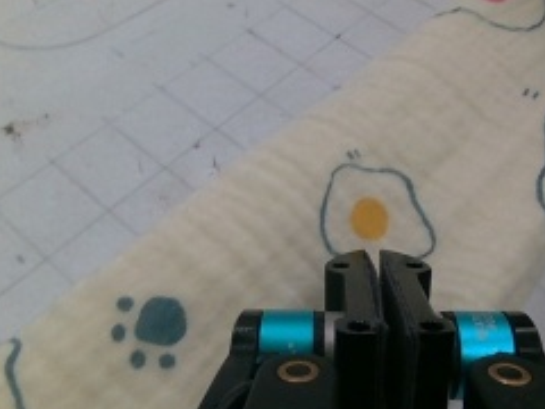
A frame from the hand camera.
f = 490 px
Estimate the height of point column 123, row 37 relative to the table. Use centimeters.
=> 0.0
